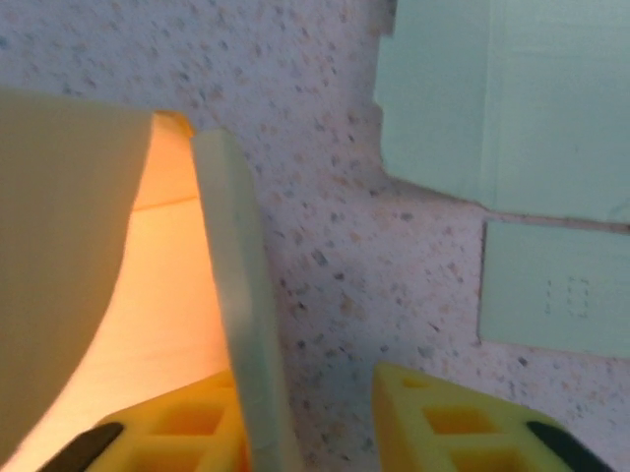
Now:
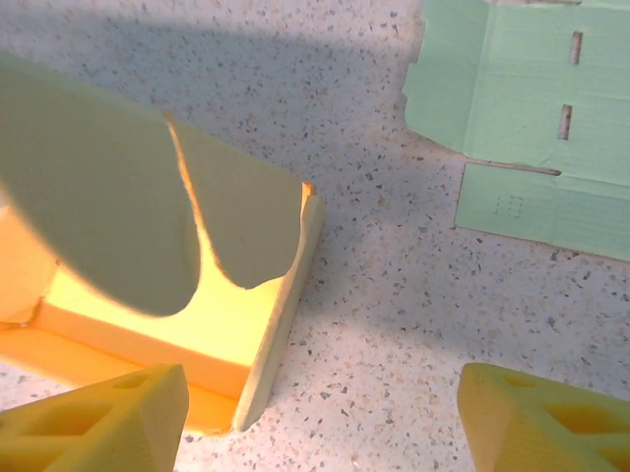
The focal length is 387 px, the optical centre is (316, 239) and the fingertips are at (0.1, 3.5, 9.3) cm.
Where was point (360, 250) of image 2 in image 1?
[319, 403]
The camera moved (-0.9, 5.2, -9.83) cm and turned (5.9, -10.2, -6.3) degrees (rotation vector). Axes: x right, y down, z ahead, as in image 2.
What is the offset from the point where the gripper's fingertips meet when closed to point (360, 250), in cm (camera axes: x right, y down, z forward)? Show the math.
Match in image 1: (319, 403)
Lens distortion: small
Corrected for the turn = (319, 403) rotated by (-5.9, 10.2, 6.3) degrees = (369, 458)
Parallax in y = 458 - 250 = 208 px
Pixels from centre = 458 - 239 = 219 px
Depth = (focal length × move down - pixels from centre × move ahead) / parallax = (387 × 5.2 - 219 × (-9.83)) / 208 = (2012.4 - (-2152.77)) / 208 = 4165.17 / 208 = 20.0 cm
Right of the camera = (x - centre x) × depth / focal length = (360 - 316) × 20.0 / 387 = 2.3 cm
Down from the camera = (y - centre y) × depth / focal length = (250 - 239) × 20.0 / 387 = 0.6 cm
Offset = (right, down, depth) - fingertips = (2.3, 0.6, 20.0) - (0.1, 3.5, 9.3) = (2.2, -2.9, 10.7) cm
Between the fingers? no
